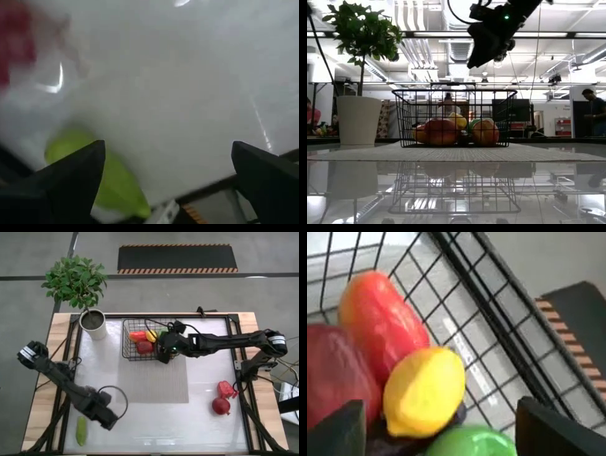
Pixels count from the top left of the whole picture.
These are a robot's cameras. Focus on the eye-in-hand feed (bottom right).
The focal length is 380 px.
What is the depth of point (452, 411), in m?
0.26
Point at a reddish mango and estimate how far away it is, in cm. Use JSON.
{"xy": [382, 321], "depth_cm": 28.4}
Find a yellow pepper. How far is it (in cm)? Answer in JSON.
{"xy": [424, 390], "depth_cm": 24.6}
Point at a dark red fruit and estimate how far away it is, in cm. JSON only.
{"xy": [318, 375], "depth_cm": 24.2}
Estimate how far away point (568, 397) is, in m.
0.38
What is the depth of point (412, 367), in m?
0.25
